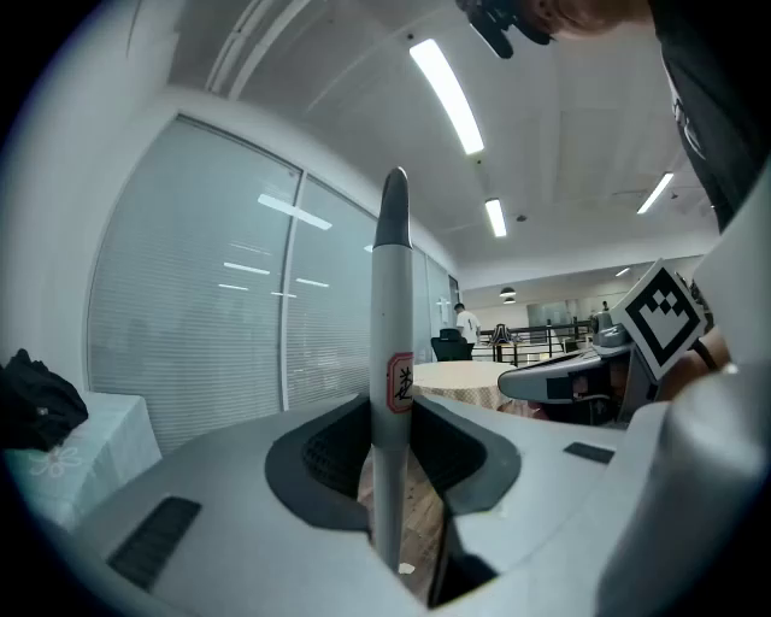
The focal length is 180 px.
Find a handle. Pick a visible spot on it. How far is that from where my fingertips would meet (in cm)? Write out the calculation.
Where the fingertips would meet: pixel (400, 390), depth ≈ 11.0 cm
Handle: pixel (390, 351), depth ≈ 8.9 cm
Forward = object depth − fingertip depth = 8.9 − 11.0 = -2.1 cm
Right of the fingertips ≈ -0.6 cm
Down from the fingertips ≈ -3.1 cm
Straight-line distance = √(forward² + right² + down²) = √((-2.1)² + (-0.6)² + (-3.1)²) = 3.8 cm
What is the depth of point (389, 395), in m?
0.088
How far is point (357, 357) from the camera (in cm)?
151.3
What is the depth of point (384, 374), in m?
0.089
